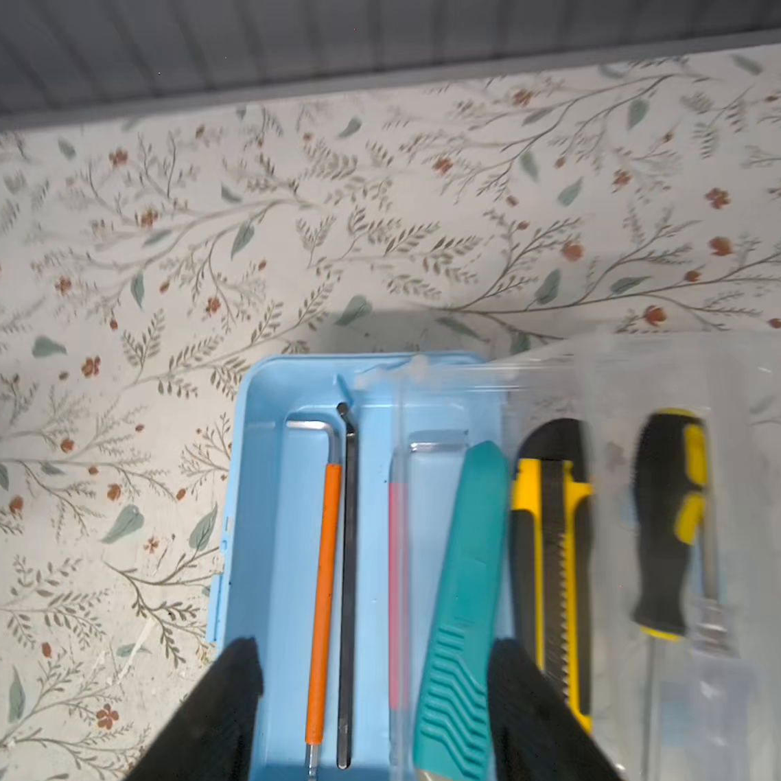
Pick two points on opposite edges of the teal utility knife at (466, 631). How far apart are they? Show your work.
Actual size ≈ 2.9 cm
Edge pixels: (431, 629), (494, 634)
Size in the image = √((494 - 431)² + (634 - 629)²) = 63 px
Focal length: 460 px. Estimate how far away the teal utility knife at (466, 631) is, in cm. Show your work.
Distance = focal length × actual size / size in the image = 460 × 2.9 / 63 = 21.2 cm
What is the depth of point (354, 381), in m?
0.288
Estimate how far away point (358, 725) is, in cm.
28.4
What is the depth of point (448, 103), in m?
0.408
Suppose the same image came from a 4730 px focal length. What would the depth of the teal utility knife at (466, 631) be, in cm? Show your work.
Distance = focal length × actual size / size in the image = 4730 × 2.9 / 63 = 217.7 cm
